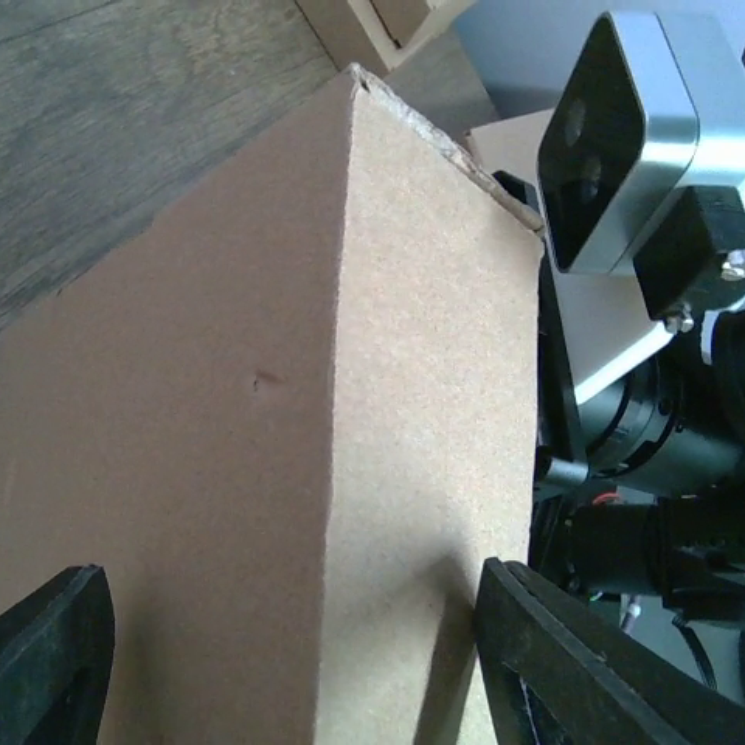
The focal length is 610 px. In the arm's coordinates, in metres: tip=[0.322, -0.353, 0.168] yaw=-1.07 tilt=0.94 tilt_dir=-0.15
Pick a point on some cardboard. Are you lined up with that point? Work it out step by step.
Cardboard: at (269, 418)
Where the gripper would land if lowered straight down: (294, 599)
Offset right in the image ≈ -0.011 m
Offset up in the image ≈ 0.026 m
Image right, in the arm's axes = (cos(yaw), sin(yaw)) = (cos(-1.07), sin(-1.07)) = (0.480, -0.877)
Image up, in the arm's axes = (-sin(yaw), cos(yaw)) = (0.877, 0.480)
Move = offset right × image right + offset up × image up = -0.011 × (0.480, -0.877) + 0.026 × (0.877, 0.480) = (0.018, 0.022) m
Target = tip + move = (0.322, -0.353) + (0.018, 0.022) = (0.340, -0.331) m
Length of the move = √(0.018² + 0.022²) = 0.028 m
Lined up (within 0.02 m)? 0.028 ≥ 0.02, so no
